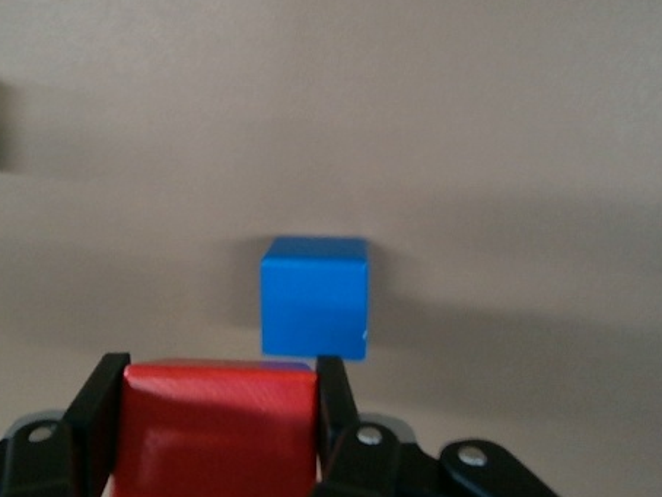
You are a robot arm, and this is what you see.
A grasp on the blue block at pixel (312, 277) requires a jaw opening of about 2 inches.
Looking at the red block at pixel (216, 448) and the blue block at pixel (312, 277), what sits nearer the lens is the red block.
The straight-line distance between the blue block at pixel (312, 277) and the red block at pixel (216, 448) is 5 inches.
